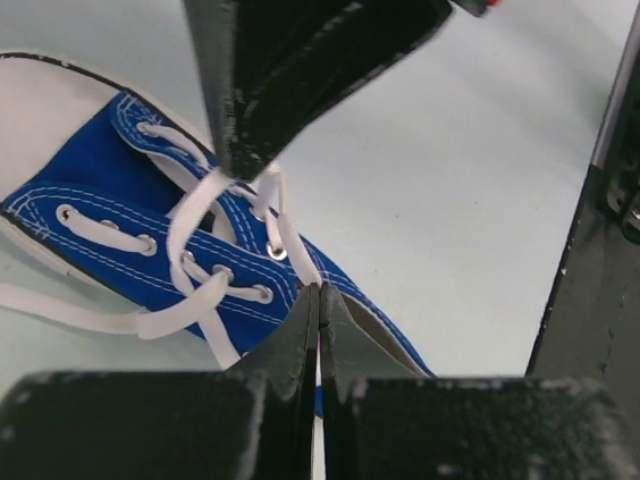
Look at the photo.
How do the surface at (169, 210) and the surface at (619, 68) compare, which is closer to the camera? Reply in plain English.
the surface at (169, 210)

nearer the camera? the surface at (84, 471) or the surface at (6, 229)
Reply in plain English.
The surface at (84, 471) sits closer.

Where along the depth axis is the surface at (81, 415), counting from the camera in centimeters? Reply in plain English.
3.3 centimetres.

